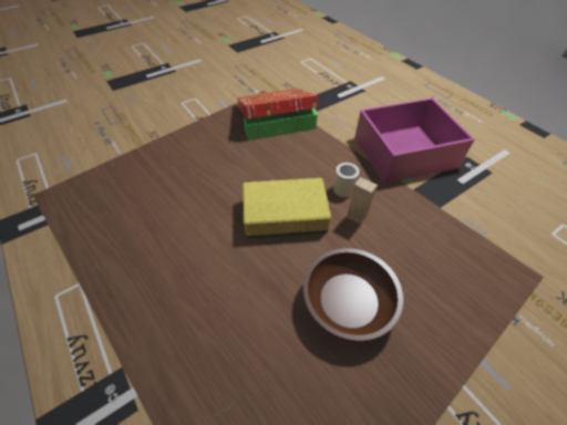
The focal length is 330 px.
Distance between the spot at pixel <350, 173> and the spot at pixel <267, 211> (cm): 14.7
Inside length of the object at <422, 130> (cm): 12.7
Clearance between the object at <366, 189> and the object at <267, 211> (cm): 3.1
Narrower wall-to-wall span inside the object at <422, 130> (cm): 10.9
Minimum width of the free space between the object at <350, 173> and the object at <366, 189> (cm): 2.6
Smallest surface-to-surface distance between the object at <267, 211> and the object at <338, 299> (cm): 4.5
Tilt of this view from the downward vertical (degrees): 39
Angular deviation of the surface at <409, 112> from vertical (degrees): 0
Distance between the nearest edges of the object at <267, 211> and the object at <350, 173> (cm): 2.3
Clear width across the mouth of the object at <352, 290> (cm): 10.0
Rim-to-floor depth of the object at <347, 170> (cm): 3.3
